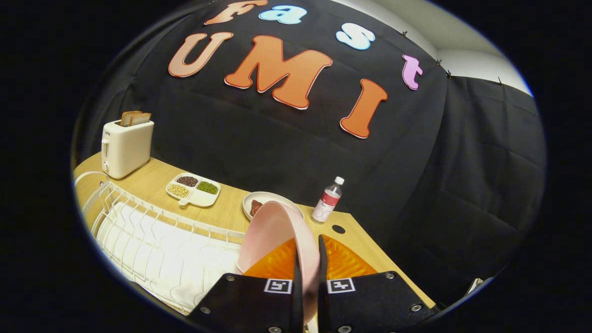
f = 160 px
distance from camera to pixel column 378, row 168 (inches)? 27.0 in
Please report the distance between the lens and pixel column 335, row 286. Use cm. 5.8 cm
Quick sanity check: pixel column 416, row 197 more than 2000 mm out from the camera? no
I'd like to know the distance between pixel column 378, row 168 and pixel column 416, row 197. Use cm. 32.7 cm
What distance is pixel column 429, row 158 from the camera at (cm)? 68.4 cm
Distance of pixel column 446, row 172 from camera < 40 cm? no
